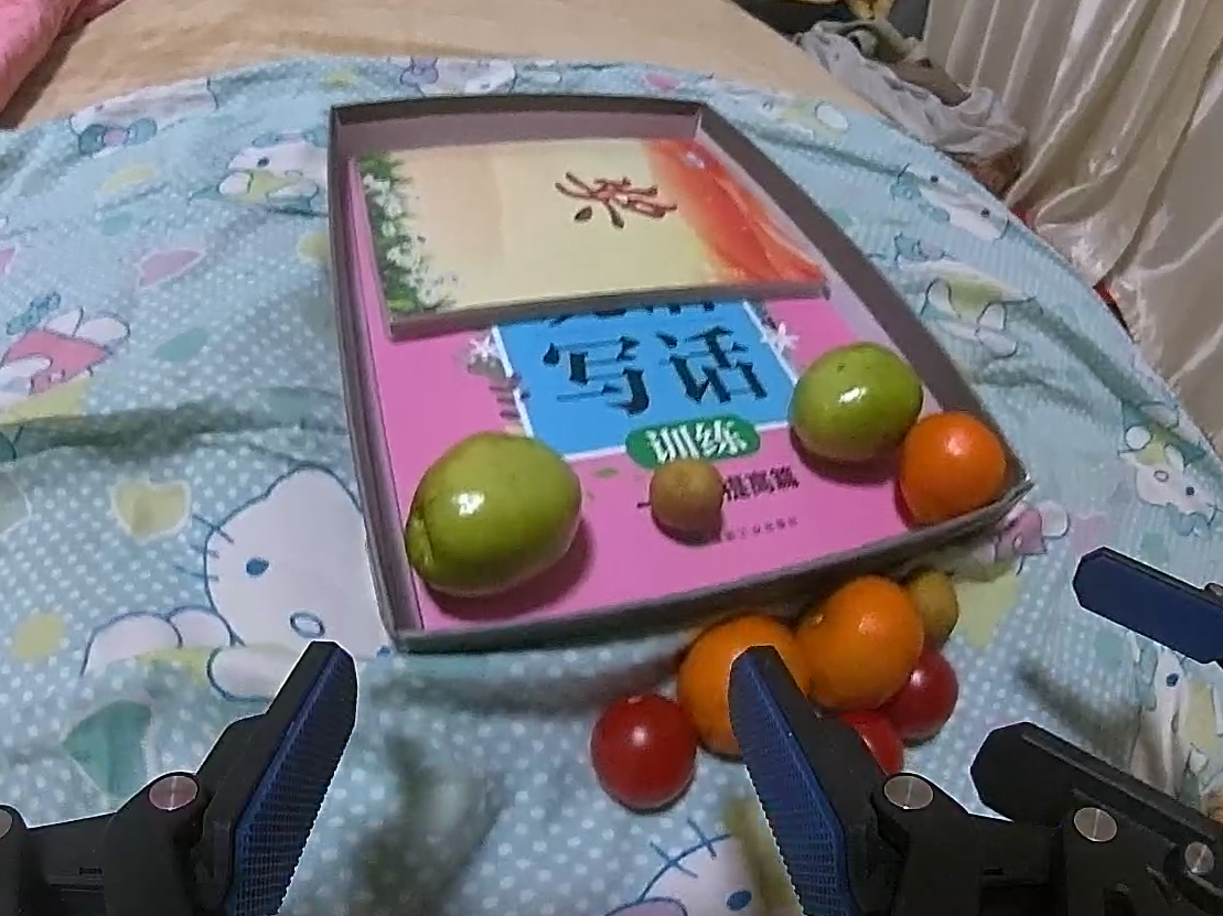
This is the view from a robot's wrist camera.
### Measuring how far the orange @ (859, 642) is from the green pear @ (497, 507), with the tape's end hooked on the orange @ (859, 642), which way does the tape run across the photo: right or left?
left

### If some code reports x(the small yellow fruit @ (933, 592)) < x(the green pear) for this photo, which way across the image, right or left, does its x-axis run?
left

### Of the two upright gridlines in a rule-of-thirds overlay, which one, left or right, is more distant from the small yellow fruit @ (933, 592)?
left

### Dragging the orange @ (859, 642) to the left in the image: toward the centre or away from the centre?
toward the centre

